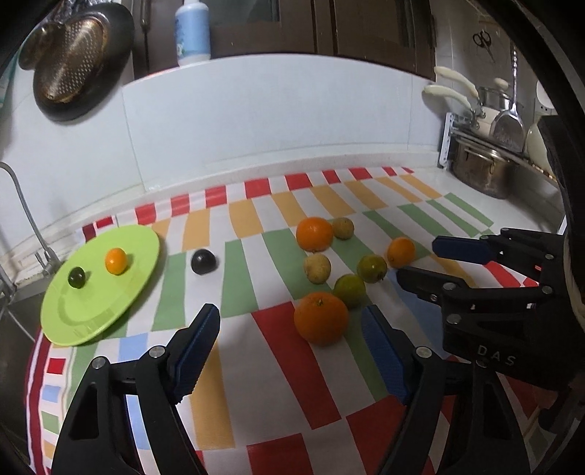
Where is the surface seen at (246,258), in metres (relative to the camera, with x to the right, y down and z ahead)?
(-0.049, 0.011, 0.249)

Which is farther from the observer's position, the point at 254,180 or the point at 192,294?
the point at 254,180

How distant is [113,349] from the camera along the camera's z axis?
0.493 ft

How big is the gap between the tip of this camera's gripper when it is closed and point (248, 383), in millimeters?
70

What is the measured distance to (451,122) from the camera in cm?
40.9

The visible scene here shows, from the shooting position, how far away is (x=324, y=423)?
0.373 ft

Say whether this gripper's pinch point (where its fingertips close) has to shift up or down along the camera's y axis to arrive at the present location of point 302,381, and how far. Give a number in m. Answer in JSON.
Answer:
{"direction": "down", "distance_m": 0.060}

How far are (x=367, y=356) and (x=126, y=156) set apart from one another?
0.442 meters

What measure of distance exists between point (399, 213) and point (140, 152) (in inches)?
17.30

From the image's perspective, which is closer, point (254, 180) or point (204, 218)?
point (204, 218)

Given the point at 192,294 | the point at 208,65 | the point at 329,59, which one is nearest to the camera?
the point at 192,294

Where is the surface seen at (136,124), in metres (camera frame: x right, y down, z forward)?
(-0.254, -0.206, 0.266)

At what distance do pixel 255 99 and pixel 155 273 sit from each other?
1.017 feet

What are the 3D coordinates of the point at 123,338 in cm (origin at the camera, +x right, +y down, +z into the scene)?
(-16.2, 8.8, 16.1)

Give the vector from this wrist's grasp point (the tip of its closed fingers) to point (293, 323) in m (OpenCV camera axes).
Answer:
(0.003, 0.028, 0.050)

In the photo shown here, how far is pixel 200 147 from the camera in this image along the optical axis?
1.101 ft

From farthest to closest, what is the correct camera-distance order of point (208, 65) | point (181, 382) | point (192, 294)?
point (208, 65), point (192, 294), point (181, 382)

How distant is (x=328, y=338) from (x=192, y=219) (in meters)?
0.276

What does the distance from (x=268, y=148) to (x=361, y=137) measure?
8.05 inches

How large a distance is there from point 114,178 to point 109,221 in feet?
0.267

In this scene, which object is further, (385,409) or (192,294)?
(192,294)

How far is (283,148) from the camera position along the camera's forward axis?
1.271 feet

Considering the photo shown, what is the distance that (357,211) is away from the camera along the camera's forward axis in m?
0.319

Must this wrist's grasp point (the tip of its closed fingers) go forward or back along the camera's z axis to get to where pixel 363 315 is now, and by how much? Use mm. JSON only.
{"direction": "back", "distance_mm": 20}

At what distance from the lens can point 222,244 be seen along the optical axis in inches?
10.67

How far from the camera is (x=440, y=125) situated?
1.488 feet

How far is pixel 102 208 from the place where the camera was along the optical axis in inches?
12.27
